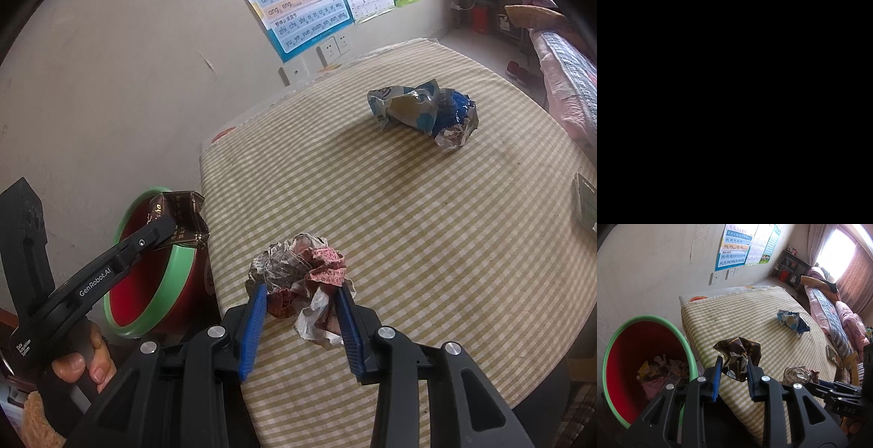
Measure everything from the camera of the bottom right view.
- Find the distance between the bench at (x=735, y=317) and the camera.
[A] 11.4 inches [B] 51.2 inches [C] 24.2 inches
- A
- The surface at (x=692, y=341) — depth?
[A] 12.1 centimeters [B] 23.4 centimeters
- B
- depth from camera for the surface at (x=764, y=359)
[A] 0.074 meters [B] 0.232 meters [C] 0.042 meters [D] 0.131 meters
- B
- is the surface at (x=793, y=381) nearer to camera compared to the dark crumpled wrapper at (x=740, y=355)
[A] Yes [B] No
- B
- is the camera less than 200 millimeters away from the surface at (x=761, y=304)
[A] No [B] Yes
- A
